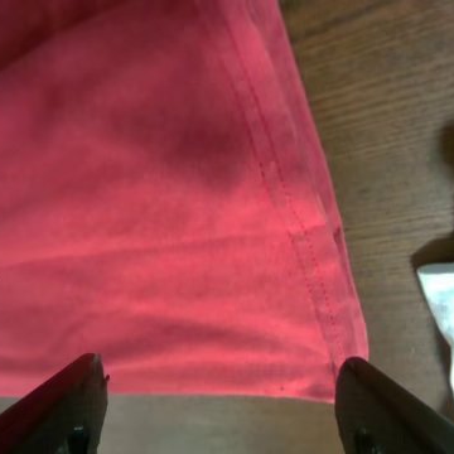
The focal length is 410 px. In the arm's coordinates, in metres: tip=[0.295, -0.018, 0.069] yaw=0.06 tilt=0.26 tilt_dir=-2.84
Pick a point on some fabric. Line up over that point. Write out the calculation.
Fabric: pixel (80, 207)
Where the gripper would land: (269, 230)
Error right in the picture: about -0.078 m
Error up in the picture: about 0.004 m
Picture right, in the arm's axes = (cos(yaw), sin(yaw)) = (cos(0.06), sin(0.06)) = (0.998, 0.060)
Picture up, in the arm's axes = (-sin(yaw), cos(yaw)) = (-0.060, 0.998)
Move = error right * picture right + error up * picture up = -0.078 * (0.998, 0.060) + 0.004 * (-0.060, 0.998) = (-0.078, -0.001) m
Goal = tip + move = (0.295, -0.018) + (-0.078, -0.001) = (0.217, -0.019) m
Length of the move = sqrt((-0.078)^2 + (-0.001)^2) = 0.078 m
Already lined up (within 0.02 m)? 0.078 >= 0.02, so no
